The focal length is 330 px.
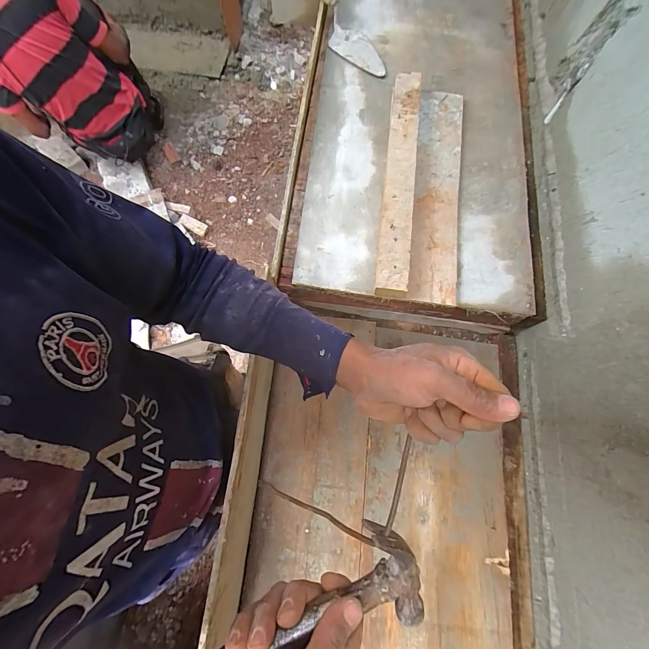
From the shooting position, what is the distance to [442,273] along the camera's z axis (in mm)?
575

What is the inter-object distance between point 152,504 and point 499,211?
0.700m

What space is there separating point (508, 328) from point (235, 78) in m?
1.879

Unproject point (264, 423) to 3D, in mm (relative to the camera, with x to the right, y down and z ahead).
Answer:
(-112, 184, 612)

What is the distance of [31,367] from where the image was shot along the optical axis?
17.6 cm

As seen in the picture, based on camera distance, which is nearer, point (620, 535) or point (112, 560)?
point (112, 560)

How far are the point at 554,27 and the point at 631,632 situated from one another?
99.8 centimetres

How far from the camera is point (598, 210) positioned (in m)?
0.494

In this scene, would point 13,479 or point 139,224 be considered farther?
point 139,224

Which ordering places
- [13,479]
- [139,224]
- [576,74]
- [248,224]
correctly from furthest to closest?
[248,224], [576,74], [139,224], [13,479]

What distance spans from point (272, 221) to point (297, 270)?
109.6cm

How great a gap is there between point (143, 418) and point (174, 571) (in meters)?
0.292

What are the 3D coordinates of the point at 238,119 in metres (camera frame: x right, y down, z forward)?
(-0.434, -1.039, 1.660)

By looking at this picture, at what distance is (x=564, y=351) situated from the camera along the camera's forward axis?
0.529 m

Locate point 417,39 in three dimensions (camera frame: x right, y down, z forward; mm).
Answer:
(208, -640, 735)

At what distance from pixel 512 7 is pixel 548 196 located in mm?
491

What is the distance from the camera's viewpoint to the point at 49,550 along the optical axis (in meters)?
0.202

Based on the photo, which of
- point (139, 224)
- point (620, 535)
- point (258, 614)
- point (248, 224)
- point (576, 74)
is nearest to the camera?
point (258, 614)

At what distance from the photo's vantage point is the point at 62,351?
0.632 ft

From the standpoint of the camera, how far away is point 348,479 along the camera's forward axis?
23.27 inches

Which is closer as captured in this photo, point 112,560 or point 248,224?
point 112,560

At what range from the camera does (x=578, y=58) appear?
58.3 cm

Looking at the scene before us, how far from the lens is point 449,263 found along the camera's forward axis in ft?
1.909
